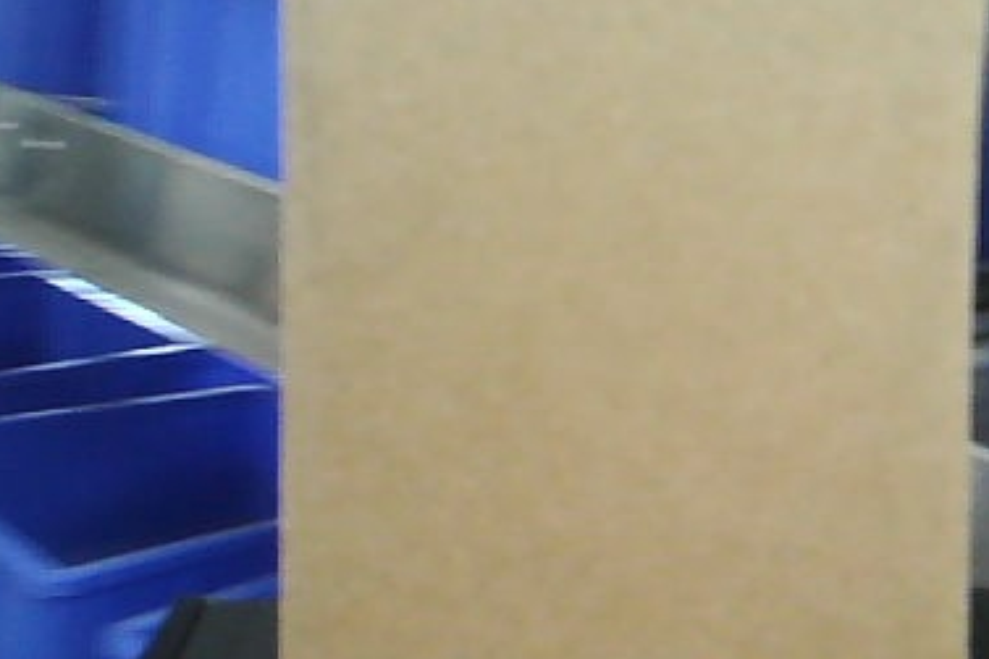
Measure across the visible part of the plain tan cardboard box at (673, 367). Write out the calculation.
True size ≈ 5.5 cm
Endpoints: (284, 367), (966, 367)
Size in pixels = 966 - 284 = 682 px
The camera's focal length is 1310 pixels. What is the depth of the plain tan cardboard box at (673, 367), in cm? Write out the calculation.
Depth = focal length × true size / size in pixels = 1310 × 5.5 / 682 = 10.6 cm
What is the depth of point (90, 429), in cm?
143.5
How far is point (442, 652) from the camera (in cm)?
9.9
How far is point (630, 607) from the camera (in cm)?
10.2
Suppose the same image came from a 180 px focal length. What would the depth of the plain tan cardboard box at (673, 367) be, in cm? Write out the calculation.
Depth = focal length × true size / size in pixels = 180 × 5.5 / 682 = 1.5 cm
